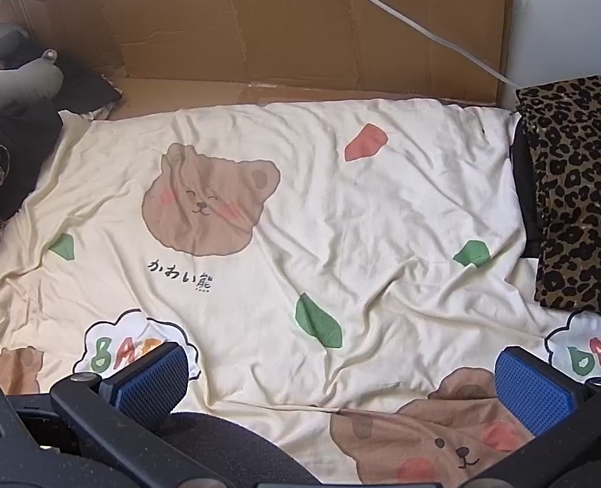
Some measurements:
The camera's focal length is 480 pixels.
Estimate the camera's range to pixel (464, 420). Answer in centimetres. About 45.1 centimetres
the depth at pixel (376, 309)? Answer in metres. About 0.543 metres
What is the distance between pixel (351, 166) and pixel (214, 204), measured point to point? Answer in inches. About 7.8 inches
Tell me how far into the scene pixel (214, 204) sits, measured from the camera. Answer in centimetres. About 67.5 centimetres
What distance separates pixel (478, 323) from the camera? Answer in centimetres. About 50.5 centimetres
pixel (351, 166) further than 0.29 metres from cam Yes
